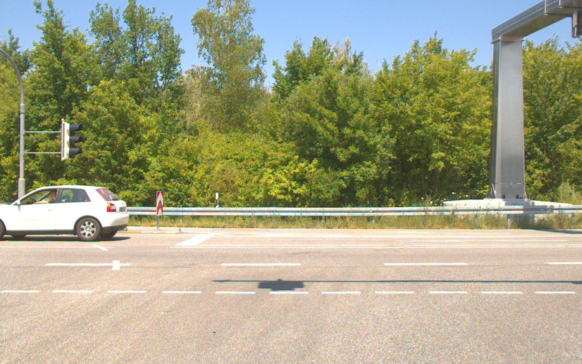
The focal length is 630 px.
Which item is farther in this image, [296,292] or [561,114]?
[561,114]

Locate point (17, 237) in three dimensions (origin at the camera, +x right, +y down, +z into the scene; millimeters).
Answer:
(-7069, 1360, 16197)

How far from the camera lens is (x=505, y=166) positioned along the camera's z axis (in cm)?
2691

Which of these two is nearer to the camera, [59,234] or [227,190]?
[59,234]

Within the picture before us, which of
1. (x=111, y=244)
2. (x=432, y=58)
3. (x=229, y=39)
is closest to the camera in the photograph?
(x=111, y=244)

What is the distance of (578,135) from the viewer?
112ft

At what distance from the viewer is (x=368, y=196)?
2761 centimetres

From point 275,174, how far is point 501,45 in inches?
431

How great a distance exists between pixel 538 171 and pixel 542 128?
2.04m

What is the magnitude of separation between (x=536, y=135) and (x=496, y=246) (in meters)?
21.0

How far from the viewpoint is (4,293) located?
26.7 ft

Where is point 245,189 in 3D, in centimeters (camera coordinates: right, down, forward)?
(-193, 32, 2681)

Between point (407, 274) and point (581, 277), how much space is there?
8.35 feet

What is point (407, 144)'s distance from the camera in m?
27.5

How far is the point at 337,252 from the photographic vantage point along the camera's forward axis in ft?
43.7

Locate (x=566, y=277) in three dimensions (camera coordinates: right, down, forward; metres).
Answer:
(4.10, 1.35, 9.49)

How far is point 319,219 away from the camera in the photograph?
25.1 m

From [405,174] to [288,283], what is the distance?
71.4 ft

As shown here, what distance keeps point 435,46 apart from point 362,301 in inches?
941

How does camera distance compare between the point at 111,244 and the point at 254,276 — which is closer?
the point at 254,276

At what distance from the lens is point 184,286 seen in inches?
341

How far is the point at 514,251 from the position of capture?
13.7 meters

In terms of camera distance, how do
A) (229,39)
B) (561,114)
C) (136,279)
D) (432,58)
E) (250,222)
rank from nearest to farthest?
(136,279), (250,222), (432,58), (561,114), (229,39)
